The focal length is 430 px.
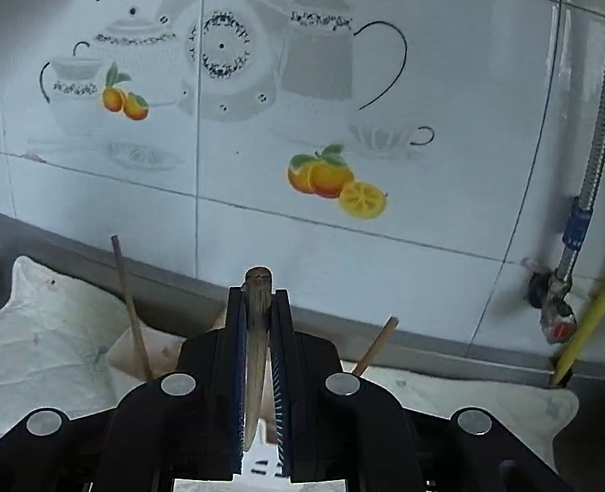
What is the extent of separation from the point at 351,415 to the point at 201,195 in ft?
1.326

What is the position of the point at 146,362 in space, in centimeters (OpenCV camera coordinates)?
(-14.4, 11.3, 37.9)

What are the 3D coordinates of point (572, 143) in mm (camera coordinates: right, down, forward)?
(251, -84, 331)

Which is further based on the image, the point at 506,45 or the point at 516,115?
the point at 516,115

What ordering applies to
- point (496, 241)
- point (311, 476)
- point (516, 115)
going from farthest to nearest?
point (496, 241), point (516, 115), point (311, 476)

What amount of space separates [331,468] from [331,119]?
0.347m

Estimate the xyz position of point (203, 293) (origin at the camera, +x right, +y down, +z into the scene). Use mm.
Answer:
(-115, 57, 492)

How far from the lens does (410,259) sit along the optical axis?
42.7 cm

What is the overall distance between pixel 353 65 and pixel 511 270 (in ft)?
0.836

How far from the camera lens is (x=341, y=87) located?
36.5 cm

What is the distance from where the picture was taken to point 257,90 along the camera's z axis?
1.260 ft

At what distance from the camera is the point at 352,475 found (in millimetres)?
69

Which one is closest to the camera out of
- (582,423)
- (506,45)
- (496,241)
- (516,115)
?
(506,45)

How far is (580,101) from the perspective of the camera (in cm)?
31.2

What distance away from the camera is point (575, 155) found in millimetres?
336

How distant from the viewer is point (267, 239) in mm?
458

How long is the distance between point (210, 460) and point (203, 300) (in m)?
0.434

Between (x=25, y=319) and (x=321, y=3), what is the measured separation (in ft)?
1.865

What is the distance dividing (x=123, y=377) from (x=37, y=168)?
0.349 m

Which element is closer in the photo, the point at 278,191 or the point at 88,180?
the point at 278,191

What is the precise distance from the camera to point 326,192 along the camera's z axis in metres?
0.415

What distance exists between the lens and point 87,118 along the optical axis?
445 millimetres

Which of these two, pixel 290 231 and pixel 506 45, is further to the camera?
pixel 290 231
